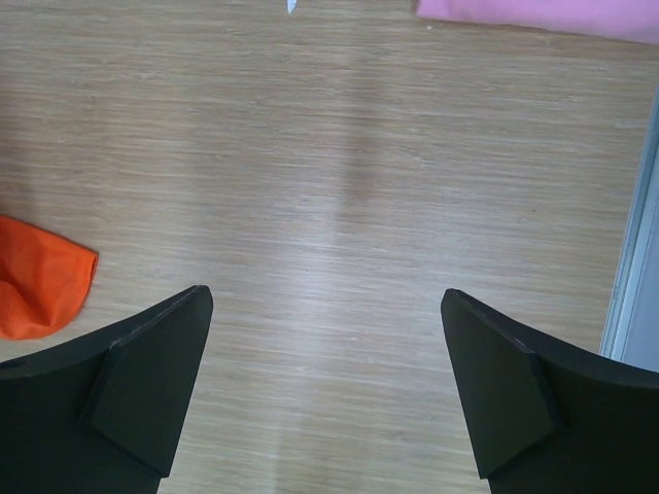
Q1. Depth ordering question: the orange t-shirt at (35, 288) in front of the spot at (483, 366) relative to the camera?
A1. no

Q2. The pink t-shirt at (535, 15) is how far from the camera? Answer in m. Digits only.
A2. 0.289

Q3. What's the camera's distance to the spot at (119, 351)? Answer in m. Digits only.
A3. 0.086

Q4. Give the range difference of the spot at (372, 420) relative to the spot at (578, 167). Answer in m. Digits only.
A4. 0.062

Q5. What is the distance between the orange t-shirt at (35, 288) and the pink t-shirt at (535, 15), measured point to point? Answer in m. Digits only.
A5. 0.505

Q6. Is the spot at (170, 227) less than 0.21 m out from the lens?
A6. no

